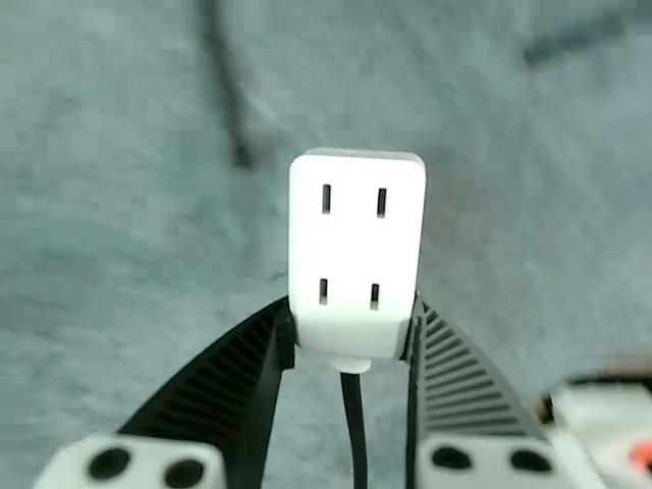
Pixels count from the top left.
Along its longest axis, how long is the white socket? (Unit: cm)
5.6 cm
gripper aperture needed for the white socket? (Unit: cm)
3.4 cm
